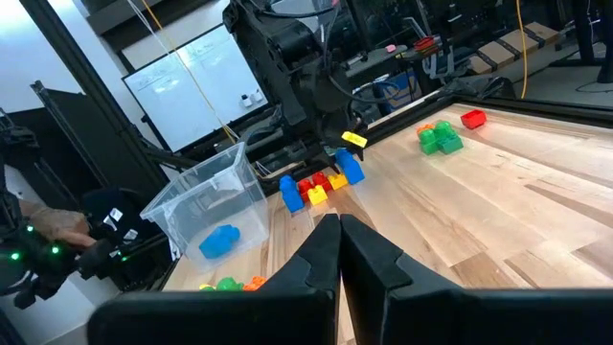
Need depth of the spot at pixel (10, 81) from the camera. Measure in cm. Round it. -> 265 centimeters
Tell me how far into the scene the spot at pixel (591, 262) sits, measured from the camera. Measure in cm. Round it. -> 25 centimeters
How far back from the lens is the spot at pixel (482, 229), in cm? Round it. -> 34 centimeters
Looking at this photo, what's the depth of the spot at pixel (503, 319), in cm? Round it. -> 4 centimeters
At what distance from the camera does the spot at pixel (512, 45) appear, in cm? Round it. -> 341 centimeters
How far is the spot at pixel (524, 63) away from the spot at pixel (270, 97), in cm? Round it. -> 371 centimeters
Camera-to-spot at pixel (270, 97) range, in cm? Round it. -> 74 centimeters
